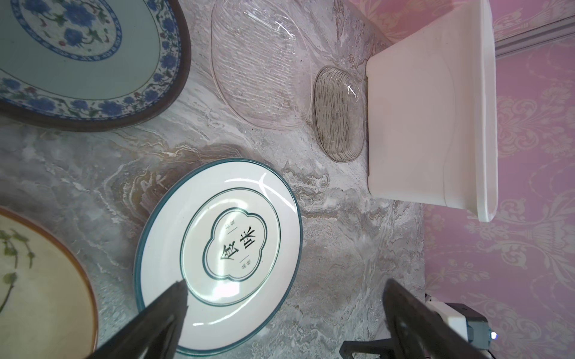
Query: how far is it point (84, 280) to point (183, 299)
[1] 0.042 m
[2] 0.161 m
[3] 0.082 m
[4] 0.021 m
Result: 3
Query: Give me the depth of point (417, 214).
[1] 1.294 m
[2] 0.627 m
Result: 2
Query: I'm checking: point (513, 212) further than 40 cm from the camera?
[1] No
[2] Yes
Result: 2
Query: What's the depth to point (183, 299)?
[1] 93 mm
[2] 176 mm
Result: 1
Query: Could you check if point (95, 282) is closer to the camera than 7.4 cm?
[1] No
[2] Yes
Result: 1
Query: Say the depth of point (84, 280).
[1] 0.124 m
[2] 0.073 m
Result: 1
